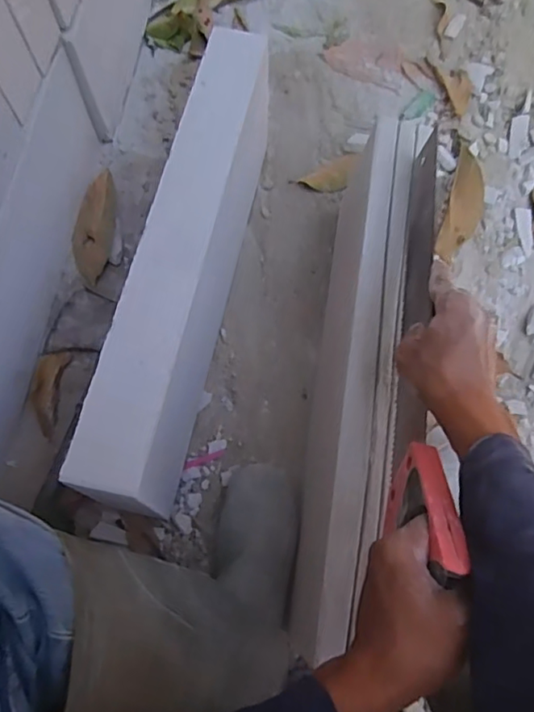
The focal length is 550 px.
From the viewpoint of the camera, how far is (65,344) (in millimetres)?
776

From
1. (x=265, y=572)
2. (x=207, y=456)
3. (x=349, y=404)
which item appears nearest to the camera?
(x=349, y=404)

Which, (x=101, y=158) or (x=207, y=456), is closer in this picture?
(x=207, y=456)

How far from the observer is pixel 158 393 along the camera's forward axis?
529mm

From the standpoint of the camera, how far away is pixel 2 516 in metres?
0.406

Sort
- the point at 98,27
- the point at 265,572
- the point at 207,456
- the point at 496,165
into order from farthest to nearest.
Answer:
the point at 496,165 → the point at 98,27 → the point at 207,456 → the point at 265,572

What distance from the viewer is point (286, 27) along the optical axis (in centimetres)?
97.8

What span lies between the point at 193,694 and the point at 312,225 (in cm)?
62.5

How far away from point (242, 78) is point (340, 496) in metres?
0.505

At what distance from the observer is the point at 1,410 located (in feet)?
2.257

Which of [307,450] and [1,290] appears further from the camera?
[307,450]

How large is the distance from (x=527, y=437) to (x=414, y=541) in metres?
0.453

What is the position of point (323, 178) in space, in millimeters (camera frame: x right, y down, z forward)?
(89, -276, 864)

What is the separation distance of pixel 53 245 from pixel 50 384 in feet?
0.637

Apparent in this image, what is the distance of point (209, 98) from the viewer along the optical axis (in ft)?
2.179

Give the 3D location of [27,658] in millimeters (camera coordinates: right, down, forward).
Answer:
(-163, 205, 376)

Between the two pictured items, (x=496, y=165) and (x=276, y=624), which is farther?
(x=496, y=165)

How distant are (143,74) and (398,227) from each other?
0.592 metres

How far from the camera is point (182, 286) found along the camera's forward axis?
0.573 m

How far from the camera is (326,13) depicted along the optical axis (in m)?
0.991

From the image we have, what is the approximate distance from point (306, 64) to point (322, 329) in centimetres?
48.6

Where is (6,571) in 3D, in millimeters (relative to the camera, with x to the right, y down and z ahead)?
(-173, 143, 367)

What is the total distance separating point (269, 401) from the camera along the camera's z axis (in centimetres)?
75.2
